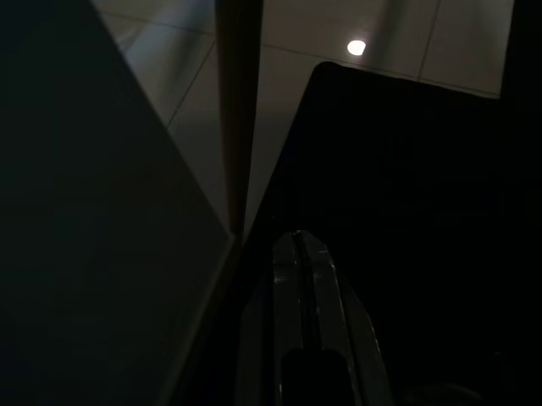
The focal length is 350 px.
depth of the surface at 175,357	60 centimetres.
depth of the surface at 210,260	62 centimetres.
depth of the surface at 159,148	35 centimetres.
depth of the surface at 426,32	97 centimetres.
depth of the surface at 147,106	31 centimetres.
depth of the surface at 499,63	91 centimetres.
